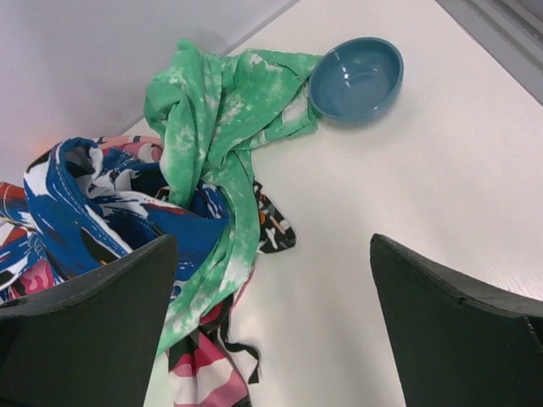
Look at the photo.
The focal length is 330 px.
### Find the distance between the mint-green cloth and the camera. Report lengths in cm.
47.8 centimeters

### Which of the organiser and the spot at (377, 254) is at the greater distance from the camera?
not in the image

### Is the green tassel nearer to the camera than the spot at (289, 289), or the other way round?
not visible

### For this photo, is the spot at (492, 338) or the spot at (470, 285) closer to the camera?
the spot at (492, 338)

### Work out how far the spot at (435, 103) is from the spot at (242, 296). Report lengths in cm.
33.2 centimeters

